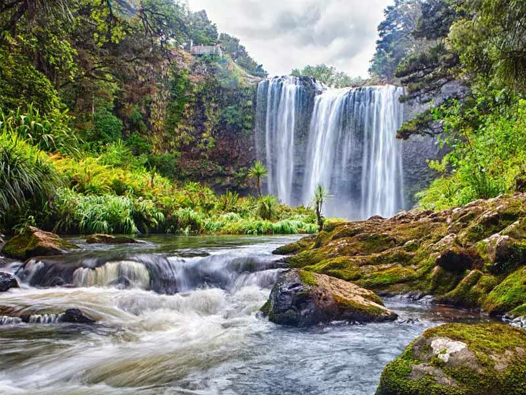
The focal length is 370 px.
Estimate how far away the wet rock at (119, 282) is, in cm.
548.4
